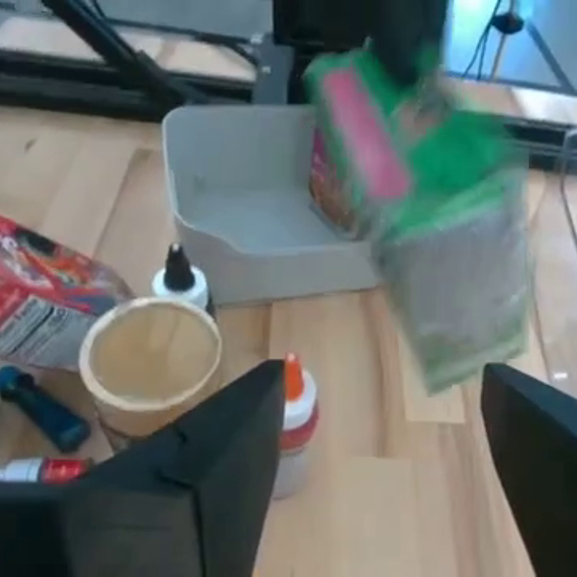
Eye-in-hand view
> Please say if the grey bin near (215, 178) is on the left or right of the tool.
Left
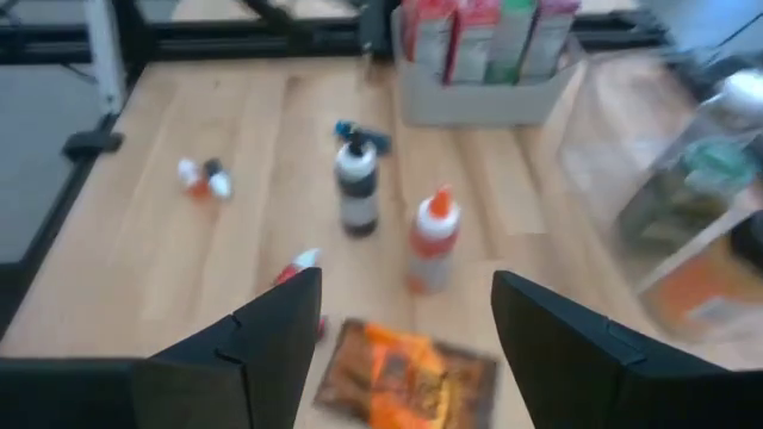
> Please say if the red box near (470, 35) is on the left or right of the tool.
Right
